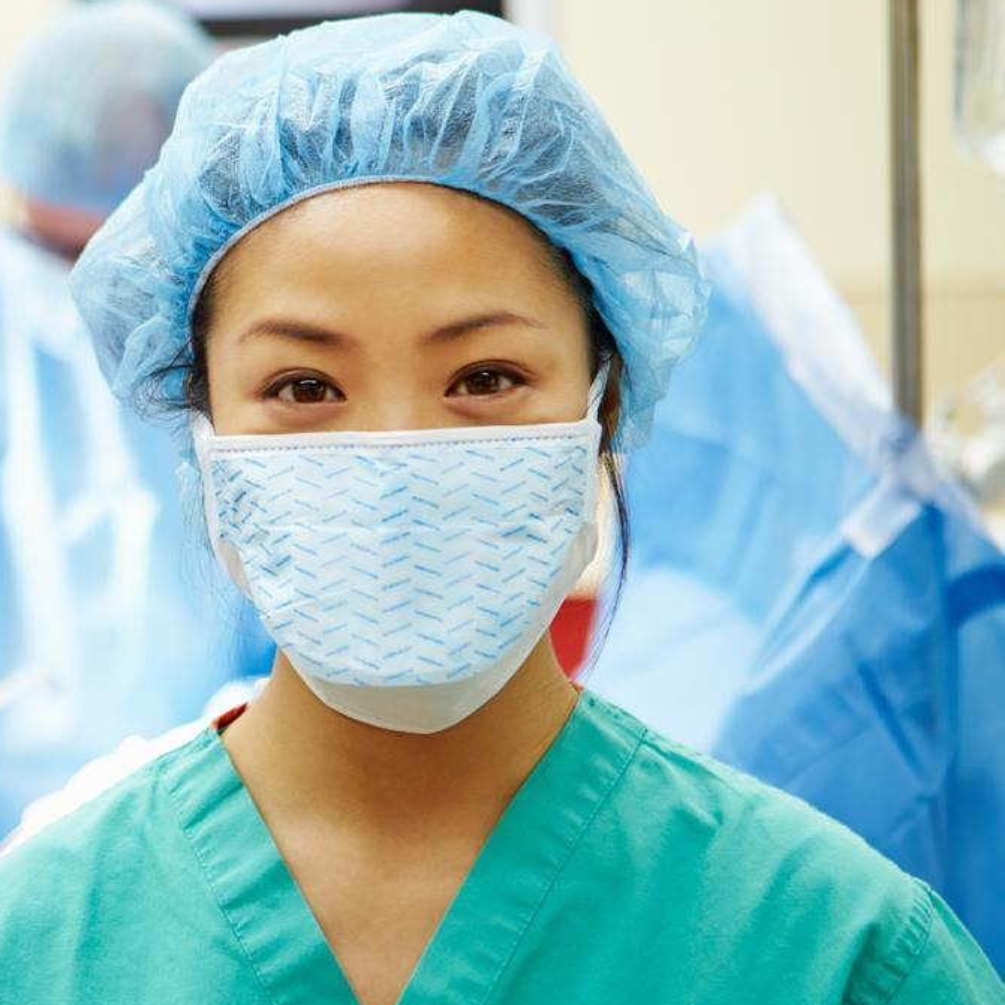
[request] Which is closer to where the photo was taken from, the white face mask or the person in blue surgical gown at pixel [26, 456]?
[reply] The white face mask
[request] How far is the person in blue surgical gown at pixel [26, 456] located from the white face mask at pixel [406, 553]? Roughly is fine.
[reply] 1.0 m
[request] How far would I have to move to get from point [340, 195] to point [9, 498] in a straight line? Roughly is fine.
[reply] 1.0 m
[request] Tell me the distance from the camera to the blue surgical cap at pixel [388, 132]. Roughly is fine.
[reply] 1.3 m
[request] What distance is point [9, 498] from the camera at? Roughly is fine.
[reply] 2.3 m
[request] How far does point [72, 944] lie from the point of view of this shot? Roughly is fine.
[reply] 1.4 m
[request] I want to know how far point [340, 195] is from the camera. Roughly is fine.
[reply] 1.4 m
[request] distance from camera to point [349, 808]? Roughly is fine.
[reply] 1.4 m
